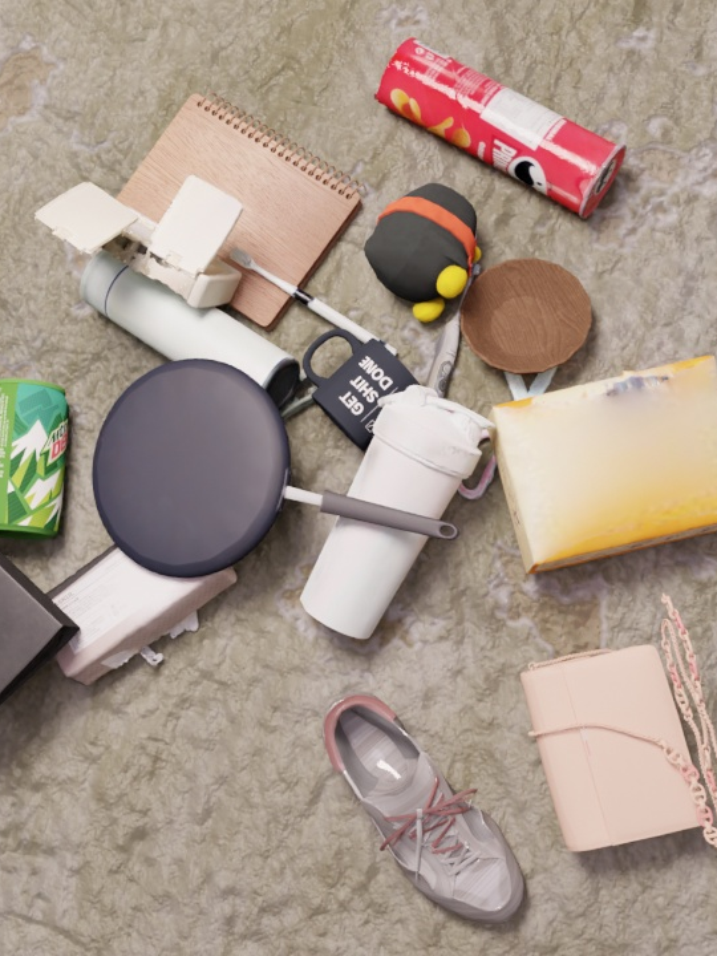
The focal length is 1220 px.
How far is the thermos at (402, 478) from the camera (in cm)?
106.5
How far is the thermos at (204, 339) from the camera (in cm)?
115.3
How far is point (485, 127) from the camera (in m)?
1.10
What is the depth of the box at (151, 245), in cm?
108.7
